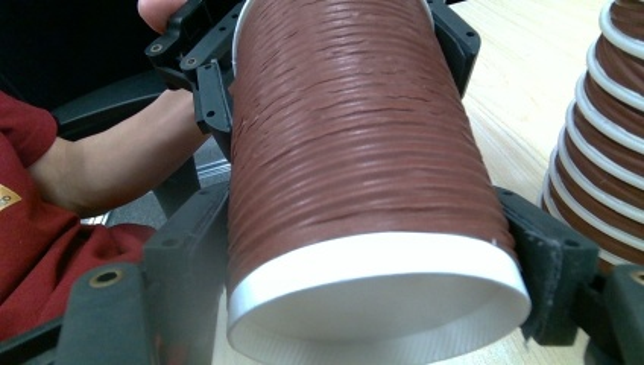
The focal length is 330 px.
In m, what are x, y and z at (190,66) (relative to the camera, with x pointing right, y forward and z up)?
(-0.051, 0.128, 0.045)

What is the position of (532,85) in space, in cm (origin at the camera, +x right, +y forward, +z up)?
(18.7, 29.0, 8.5)

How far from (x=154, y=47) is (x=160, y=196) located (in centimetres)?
34.6

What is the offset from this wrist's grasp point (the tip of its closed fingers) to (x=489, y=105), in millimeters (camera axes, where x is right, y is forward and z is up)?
(136, 171, 72)

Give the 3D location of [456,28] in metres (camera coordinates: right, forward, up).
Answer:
(0.051, 0.125, 0.058)

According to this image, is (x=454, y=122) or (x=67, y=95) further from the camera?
(x=67, y=95)

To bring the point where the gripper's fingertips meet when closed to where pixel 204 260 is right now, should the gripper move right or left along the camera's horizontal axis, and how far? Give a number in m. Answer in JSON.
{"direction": "left", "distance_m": 0.033}

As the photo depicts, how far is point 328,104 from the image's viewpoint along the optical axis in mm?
62

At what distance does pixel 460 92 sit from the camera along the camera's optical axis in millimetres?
134

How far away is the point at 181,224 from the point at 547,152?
249mm

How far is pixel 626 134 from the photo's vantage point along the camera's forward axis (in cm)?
11.3

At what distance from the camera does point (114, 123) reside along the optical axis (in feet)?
1.304

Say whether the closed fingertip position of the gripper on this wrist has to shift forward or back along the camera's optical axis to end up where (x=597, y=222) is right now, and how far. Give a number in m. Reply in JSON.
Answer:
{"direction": "forward", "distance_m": 0.024}

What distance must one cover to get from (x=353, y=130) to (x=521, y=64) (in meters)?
0.339

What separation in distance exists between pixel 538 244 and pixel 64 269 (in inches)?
11.75

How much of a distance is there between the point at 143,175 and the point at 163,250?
0.923 feet

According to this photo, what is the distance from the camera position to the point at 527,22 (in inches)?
14.89

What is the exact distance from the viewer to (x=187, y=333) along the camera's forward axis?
0.063 meters

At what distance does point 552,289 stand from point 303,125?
57 mm

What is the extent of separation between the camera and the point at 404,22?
0.255 ft

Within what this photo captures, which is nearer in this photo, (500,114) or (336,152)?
(336,152)

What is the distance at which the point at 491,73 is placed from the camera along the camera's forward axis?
12.55 inches

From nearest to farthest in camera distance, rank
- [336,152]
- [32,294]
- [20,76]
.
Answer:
[336,152]
[32,294]
[20,76]

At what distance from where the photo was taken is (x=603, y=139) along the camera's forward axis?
4.81 inches

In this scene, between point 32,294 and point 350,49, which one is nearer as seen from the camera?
point 350,49

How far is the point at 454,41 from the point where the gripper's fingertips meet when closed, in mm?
73

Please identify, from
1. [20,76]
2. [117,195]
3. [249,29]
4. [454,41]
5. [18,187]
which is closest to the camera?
[249,29]
